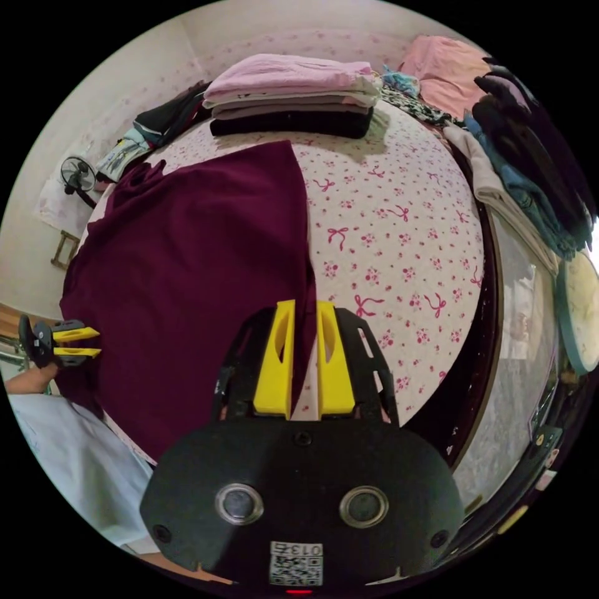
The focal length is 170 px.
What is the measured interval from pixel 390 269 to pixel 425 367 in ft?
0.394

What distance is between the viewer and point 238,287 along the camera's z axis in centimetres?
19.1

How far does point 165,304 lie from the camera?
19.8 cm

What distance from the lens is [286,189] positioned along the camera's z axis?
21.1cm

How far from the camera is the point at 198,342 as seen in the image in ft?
0.603

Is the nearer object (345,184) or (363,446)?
(363,446)

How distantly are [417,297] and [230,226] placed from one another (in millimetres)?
250

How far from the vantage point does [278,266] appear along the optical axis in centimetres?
19.1

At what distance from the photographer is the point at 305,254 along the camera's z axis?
19.0 centimetres

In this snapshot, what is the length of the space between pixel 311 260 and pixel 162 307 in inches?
8.25

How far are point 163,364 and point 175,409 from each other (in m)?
0.061

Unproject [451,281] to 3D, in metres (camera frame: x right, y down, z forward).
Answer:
(0.194, -0.029, 0.174)

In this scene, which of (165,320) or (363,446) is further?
(165,320)

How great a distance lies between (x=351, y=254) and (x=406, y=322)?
0.099m

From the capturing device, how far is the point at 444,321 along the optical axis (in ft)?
0.549

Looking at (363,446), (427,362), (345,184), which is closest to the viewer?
(363,446)

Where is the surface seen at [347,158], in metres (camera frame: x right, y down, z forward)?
(0.079, -0.242, 0.226)

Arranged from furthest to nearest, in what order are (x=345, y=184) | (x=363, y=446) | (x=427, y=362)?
(x=345, y=184)
(x=427, y=362)
(x=363, y=446)

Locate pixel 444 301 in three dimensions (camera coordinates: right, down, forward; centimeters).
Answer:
(17.7, -0.4, 17.1)

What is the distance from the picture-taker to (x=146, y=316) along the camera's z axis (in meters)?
0.199

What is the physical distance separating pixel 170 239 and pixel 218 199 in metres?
0.097

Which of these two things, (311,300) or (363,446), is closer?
(363,446)

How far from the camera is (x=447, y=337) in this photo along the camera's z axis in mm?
163
